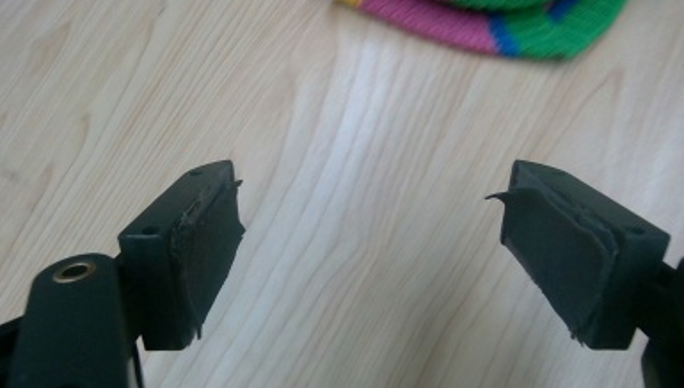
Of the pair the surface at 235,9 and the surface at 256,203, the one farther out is the surface at 235,9.
